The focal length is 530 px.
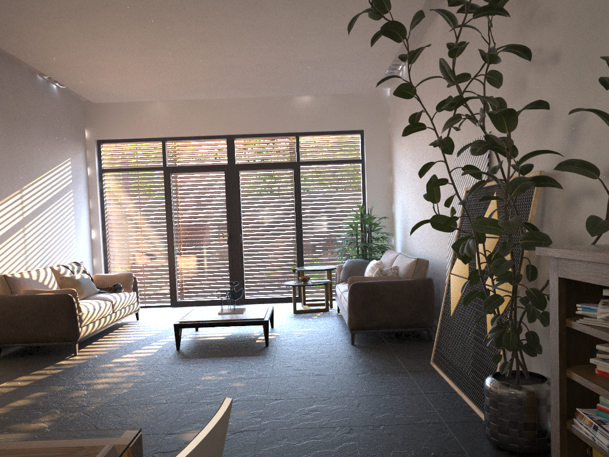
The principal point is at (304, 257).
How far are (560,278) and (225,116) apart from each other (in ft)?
24.2

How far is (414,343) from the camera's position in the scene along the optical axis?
225 inches

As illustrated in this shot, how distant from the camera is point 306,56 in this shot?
656 cm

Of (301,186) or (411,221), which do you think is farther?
(301,186)

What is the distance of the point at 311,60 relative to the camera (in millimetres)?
6756

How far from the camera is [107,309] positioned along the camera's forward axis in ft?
21.7

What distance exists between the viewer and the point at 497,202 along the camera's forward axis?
13.0 feet

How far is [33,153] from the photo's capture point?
7080mm

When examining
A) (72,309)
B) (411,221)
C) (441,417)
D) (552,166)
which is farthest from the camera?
(411,221)

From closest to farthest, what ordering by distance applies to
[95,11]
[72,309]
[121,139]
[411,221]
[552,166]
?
1. [552,166]
2. [95,11]
3. [72,309]
4. [411,221]
5. [121,139]

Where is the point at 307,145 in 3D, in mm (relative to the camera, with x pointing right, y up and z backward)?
(46, 1928, -9070)

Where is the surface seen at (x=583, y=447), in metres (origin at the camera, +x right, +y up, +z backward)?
(1.31, -0.90, -2.48)

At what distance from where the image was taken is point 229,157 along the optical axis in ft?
29.5

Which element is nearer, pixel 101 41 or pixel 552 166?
pixel 552 166

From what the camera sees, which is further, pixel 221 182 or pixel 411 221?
pixel 221 182

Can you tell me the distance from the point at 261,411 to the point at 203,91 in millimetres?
5731

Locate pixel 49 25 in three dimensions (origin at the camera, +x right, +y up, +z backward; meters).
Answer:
(-2.57, 2.33, -5.30)

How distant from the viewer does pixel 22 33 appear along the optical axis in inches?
216

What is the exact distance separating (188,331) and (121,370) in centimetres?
183

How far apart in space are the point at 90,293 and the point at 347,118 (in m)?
4.92

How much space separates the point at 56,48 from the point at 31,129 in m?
1.55

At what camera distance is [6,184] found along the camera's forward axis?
6421 mm

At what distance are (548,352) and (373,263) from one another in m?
3.86
